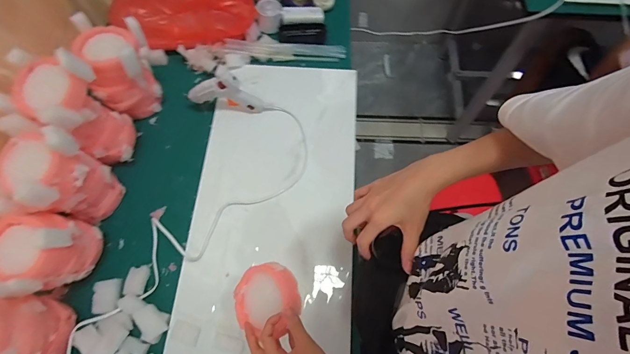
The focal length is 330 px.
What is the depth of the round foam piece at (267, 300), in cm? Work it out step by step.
Edge pixels: (276, 262), (276, 338)
Real span: about 10.6 cm
Span in the image = 338 - 262 = 76 px
Depth = focal length * real span / span in the image = 330 * 10.6 / 76 = 46.0 cm
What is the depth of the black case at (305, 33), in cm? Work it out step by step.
Edge pixels: (278, 33), (326, 33)
Real span: about 11.4 cm
Span in the image = 326 - 278 = 48 px
Depth = focal length * real span / span in the image = 330 * 11.4 / 48 = 78.4 cm
